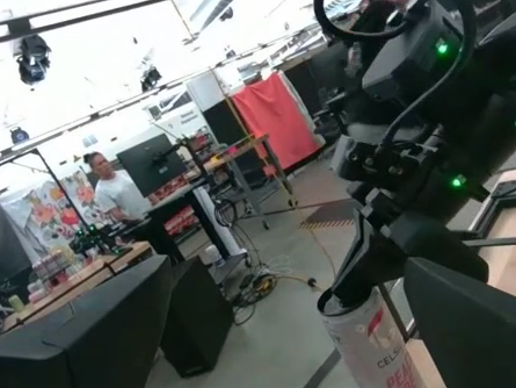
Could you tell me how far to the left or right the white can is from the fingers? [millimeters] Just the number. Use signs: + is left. -95
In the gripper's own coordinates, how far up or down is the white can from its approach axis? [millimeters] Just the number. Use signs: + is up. -173
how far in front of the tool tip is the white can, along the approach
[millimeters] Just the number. 176
